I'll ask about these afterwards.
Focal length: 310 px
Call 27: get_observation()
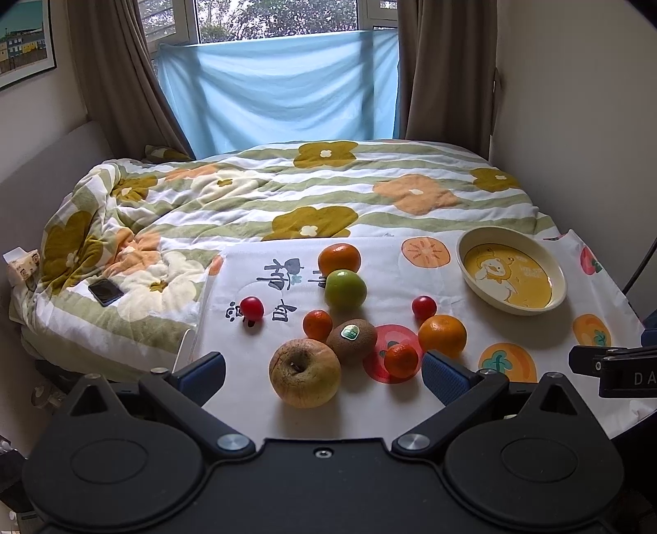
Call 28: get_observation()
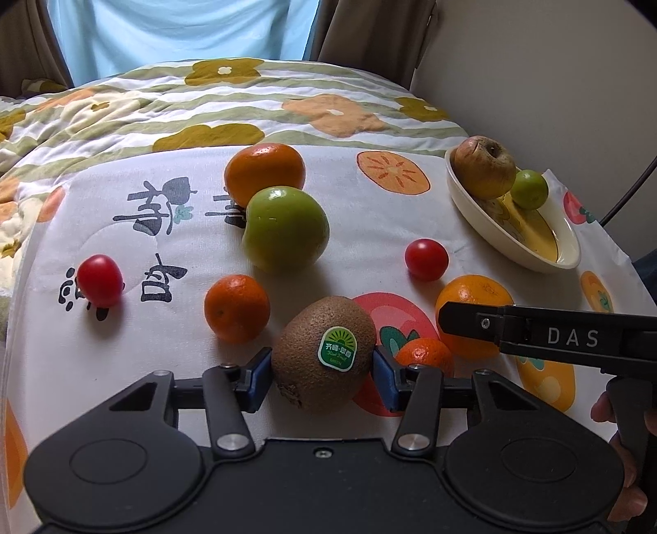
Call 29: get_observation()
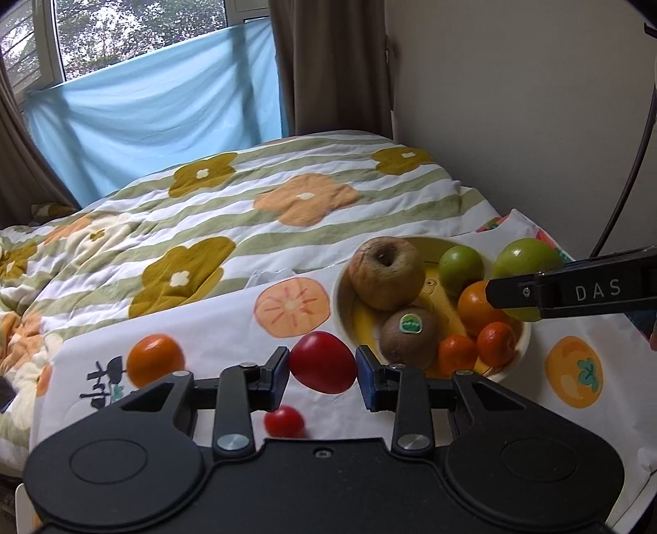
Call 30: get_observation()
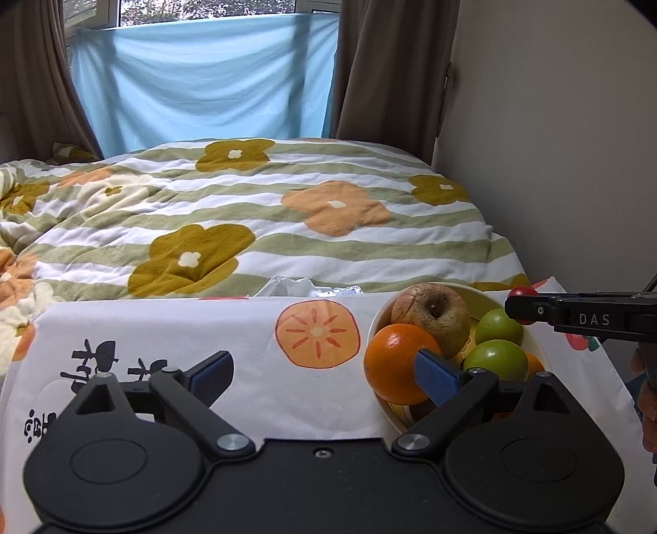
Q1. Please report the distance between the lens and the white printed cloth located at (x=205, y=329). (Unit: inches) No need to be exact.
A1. About 11 inches

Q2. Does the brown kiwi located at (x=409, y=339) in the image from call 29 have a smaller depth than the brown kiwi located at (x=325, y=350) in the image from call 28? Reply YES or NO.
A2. NO

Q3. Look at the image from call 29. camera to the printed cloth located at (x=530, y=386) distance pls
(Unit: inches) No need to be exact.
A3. About 9 inches

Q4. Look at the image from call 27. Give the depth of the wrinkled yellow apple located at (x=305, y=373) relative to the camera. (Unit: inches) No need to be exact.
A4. About 11 inches

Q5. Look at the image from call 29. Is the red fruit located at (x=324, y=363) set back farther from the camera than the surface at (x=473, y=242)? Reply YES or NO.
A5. NO

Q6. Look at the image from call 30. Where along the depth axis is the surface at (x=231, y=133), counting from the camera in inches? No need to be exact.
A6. About 53 inches

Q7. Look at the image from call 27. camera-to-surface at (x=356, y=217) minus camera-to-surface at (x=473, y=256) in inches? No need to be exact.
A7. About 17 inches

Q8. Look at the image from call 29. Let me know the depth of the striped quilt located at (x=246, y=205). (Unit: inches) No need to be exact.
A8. About 33 inches

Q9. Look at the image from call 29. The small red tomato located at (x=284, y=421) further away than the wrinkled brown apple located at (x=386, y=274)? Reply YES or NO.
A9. NO

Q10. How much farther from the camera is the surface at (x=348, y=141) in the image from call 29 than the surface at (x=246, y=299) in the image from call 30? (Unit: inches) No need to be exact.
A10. 33 inches

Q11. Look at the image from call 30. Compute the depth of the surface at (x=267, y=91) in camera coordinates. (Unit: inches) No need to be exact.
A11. About 49 inches

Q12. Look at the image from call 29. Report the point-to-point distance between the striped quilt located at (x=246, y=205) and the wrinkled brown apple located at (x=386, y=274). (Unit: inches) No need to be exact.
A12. About 27 inches

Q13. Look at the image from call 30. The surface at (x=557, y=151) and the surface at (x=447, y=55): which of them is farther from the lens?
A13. The surface at (x=447, y=55)

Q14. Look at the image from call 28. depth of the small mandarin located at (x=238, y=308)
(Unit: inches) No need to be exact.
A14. About 6 inches

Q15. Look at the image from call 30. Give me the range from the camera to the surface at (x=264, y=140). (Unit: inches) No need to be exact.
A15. About 43 inches

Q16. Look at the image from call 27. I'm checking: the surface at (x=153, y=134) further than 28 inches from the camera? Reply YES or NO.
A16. YES

